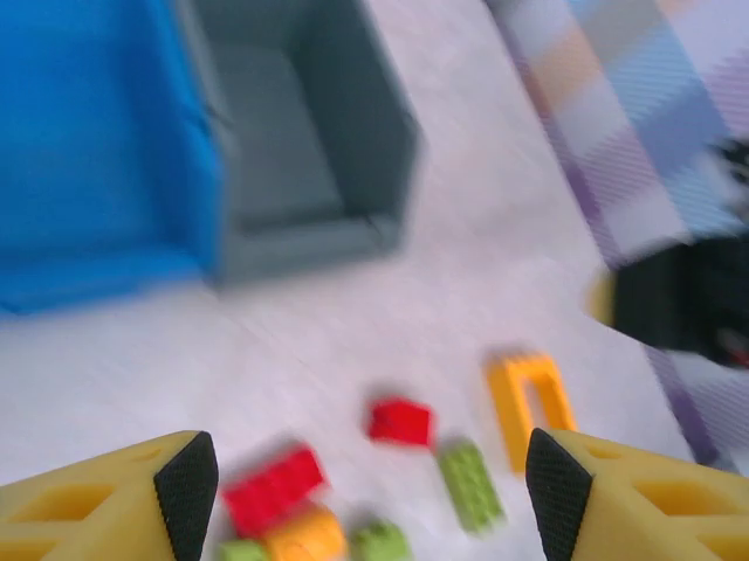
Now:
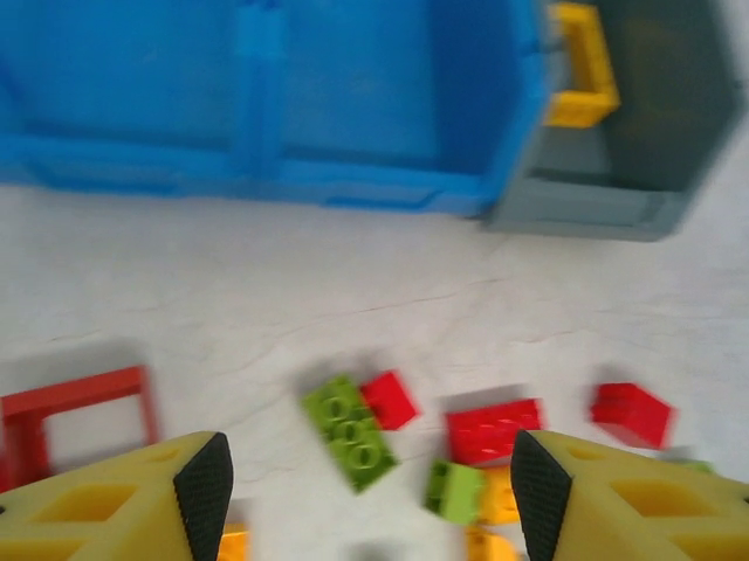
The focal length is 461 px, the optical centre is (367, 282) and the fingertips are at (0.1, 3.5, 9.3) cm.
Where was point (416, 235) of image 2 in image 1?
[149, 314]
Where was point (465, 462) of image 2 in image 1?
[246, 535]
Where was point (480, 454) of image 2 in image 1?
[259, 521]
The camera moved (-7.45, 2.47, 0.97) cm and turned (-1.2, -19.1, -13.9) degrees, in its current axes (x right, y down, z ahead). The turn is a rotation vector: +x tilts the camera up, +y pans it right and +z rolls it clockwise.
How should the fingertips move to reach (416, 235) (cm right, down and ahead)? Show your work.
Match in image 1: (149, 314)
Lens distortion: small
With the camera's turn undone = (149, 314) rotated by (1.2, 19.1, 13.9) degrees = (316, 271)
Shift in x = 316 − 416 = -100 px
Pixels from centre = 316 − 367 = -51 px
Depth = (focal length × move right − pixels from centre × move ahead) / shift = (461 × (-7.45) − (-51) × 0.97) / (-100) = (-3434.45 − (-49.47)) / (-100) = -3384.98 / (-100) = 33.8 cm
Right of the camera = (x − centre x) × depth / focal length = (416 − 367) × 33.8 / 461 = 3.6 cm
Down from the camera = (y − centre y) × depth / focal length = (235 − 282) × 33.8 / 461 = -3.4 cm
From the fingertips = (right, down, depth) − fingertips = (3.6, -3.4, 33.8) − (0.1, 3.5, 9.3) = (3.5, -6.9, 24.5) cm
Between the fingers? no
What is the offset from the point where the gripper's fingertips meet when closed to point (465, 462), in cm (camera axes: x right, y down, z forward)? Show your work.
Match in image 1: (246, 535)
Lens distortion: small
With the camera's turn undone = (246, 535) rotated by (1.2, 19.1, 13.9) degrees = (349, 494)
Shift in x = 349 − 465 = -116 px
Pixels from centre = 349 − 367 = -18 px
Depth = (focal length × move right − pixels from centre × move ahead) / shift = (461 × (-7.45) − (-18) × 0.97) / (-116) = (-3434.45 − (-17.46)) / (-116) = -3416.99 / (-116) = 29.5 cm
Right of the camera = (x − centre x) × depth / focal length = (465 − 367) × 29.5 / 461 = 6.3 cm
Down from the camera = (y − centre y) × depth / focal length = (462 − 282) × 29.5 / 461 = 11.5 cm
From the fingertips = (right, down, depth) − fingertips = (6.3, 11.5, 29.5) − (0.1, 3.5, 9.3) = (6.2, 8.0, 20.2) cm
Between the fingers? no
